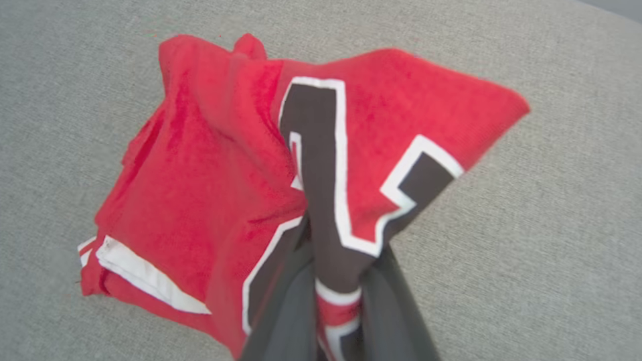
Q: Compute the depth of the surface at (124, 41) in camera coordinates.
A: 0.263 m.
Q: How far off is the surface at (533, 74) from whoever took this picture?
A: 0.260 m.
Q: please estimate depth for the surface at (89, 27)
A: 0.270 m.
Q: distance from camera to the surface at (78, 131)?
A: 0.240 m.
